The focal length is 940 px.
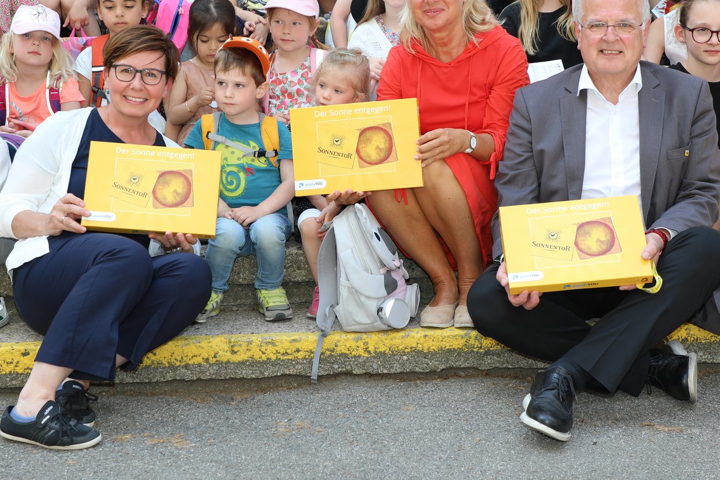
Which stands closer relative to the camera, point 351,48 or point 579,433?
point 579,433

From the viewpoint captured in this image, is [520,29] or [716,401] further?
[520,29]

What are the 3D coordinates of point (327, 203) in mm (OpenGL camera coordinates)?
(-150, 169, -4294)

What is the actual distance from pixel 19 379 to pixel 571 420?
7.15 feet

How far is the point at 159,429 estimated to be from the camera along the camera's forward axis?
11.6 ft

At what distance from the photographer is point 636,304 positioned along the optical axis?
11.6 ft

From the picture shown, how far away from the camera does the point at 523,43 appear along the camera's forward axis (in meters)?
5.02

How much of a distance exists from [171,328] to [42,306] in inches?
19.7

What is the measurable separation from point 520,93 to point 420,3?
614mm

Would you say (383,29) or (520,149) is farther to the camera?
(383,29)

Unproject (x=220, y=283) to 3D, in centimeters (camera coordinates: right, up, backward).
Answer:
(-63, -20, -426)

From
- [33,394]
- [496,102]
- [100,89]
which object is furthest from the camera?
[100,89]

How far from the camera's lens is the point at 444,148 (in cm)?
390

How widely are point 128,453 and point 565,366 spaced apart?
1598 millimetres

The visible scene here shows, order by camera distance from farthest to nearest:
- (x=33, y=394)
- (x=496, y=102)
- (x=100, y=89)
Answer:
(x=100, y=89) > (x=496, y=102) > (x=33, y=394)

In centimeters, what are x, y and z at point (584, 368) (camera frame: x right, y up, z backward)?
(82, -47, -348)

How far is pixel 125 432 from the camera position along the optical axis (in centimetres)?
351

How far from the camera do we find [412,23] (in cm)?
419

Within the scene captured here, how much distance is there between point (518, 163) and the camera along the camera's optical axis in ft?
12.6

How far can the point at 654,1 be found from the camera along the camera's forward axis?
5.91m

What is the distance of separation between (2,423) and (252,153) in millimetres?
1662

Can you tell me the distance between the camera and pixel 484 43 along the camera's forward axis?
164 inches

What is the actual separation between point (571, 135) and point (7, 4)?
10.9 ft
